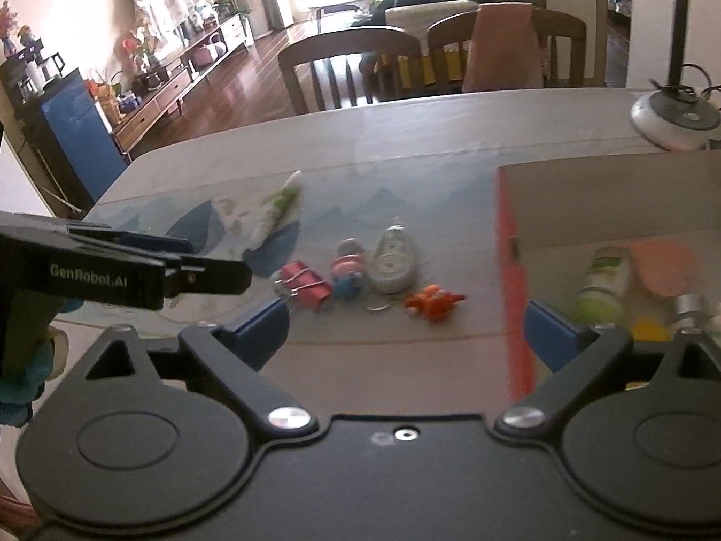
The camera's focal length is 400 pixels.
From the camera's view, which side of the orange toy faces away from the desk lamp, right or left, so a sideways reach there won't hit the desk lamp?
left
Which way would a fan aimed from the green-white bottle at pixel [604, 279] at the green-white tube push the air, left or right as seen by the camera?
left
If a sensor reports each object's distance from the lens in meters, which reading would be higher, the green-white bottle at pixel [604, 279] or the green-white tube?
the green-white tube
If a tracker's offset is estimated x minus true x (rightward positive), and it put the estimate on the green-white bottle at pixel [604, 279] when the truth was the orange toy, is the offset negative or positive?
positive
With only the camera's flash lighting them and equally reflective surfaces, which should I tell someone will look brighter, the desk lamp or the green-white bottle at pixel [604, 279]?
the green-white bottle
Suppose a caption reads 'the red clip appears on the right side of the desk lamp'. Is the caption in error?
yes
